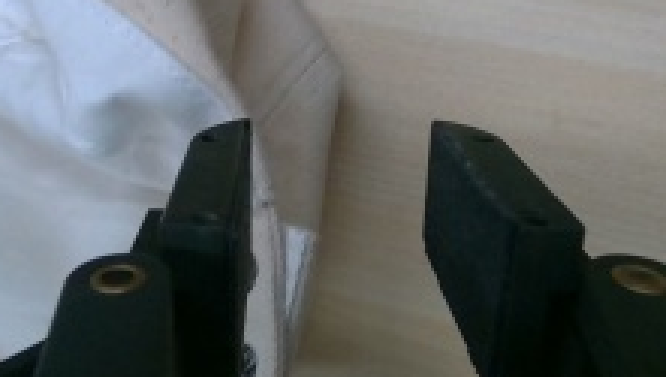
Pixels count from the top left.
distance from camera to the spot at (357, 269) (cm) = 19
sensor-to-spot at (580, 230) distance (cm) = 8
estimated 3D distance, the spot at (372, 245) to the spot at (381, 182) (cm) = 2
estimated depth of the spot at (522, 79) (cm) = 19
